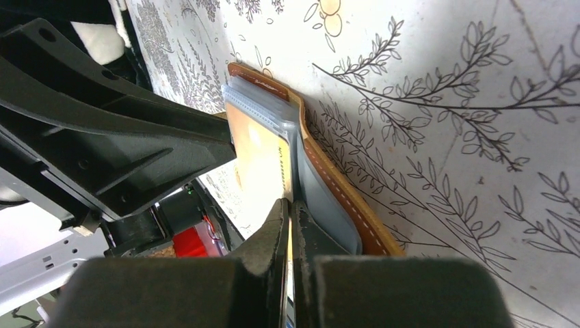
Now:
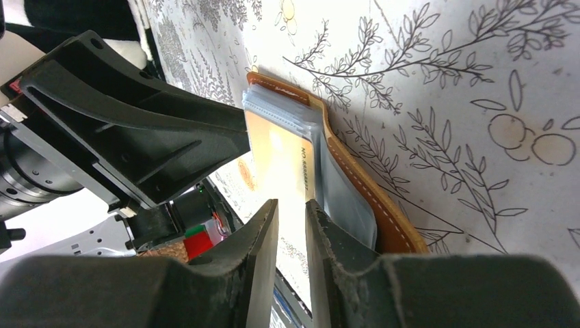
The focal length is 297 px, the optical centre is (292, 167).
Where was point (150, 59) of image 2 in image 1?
[128, 45]
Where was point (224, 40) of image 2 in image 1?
[224, 33]
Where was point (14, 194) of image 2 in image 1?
out of view
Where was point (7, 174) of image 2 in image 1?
out of view
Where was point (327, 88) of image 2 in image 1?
[384, 114]
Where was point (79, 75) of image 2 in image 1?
[33, 80]
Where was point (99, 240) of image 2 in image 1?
[74, 250]
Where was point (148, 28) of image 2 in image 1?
[125, 10]
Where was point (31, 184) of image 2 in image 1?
out of view
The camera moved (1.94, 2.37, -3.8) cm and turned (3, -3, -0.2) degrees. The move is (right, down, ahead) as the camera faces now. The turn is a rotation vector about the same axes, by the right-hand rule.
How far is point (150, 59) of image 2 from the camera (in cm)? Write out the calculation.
Match in image 1: (128, 45)
Lens distortion: small
Corrected for the turn = (128, 45) rotated by (-3, 3, 0.2) degrees = (151, 65)
Shift in y = 65 - 59 = 6 px, too small to triangulate
Estimated depth ≈ 48.9 cm
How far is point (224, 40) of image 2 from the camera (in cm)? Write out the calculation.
Match in image 1: (224, 33)
Lens distortion: small
Corrected for the turn = (224, 33) rotated by (-3, 3, 0.2) degrees = (242, 52)
Shift in x = 242 - 224 = 18 px
Pixels from centre = 242 - 292 = -50 px
Depth = (focal length × move right - pixels from centre × move ahead) / shift = (297 × 1.94 - (-50) × (-3.8)) / 18 = (576.18 - 190) / 18 = 386.18 / 18 = 21.5 cm
